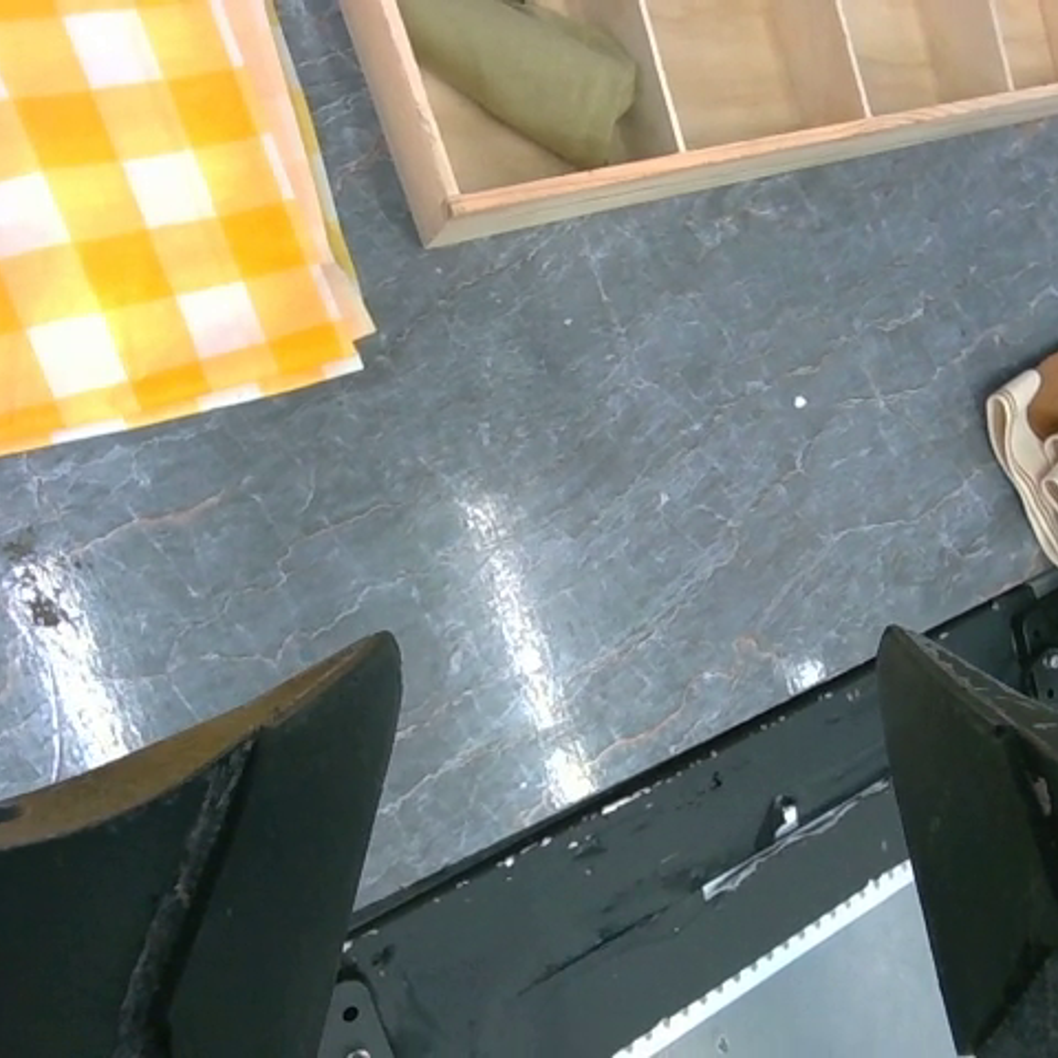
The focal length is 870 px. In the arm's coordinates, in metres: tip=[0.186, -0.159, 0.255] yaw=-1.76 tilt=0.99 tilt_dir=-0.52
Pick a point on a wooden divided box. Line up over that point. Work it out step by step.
Wooden divided box: at (754, 87)
Going straight down, the gripper lands at: (389, 593)
Error right in the picture: about 0.181 m
Error up in the picture: about 0.260 m
Picture right, in the arm's axes = (cos(yaw), sin(yaw)) = (cos(-1.76), sin(-1.76)) = (-0.188, -0.982)
Picture up, in the arm's axes = (-sin(yaw), cos(yaw)) = (0.982, -0.188)
Move = error right * picture right + error up * picture up = 0.181 * (-0.188, -0.982) + 0.260 * (0.982, -0.188) = (0.221, -0.227) m
Target = tip + move = (0.186, -0.159) + (0.221, -0.227) = (0.407, -0.386) m
Length of the move = sqrt(0.221^2 + (-0.227)^2) = 0.317 m
Lined up to begin with (within 0.02 m)? 0.317 >= 0.02, so no
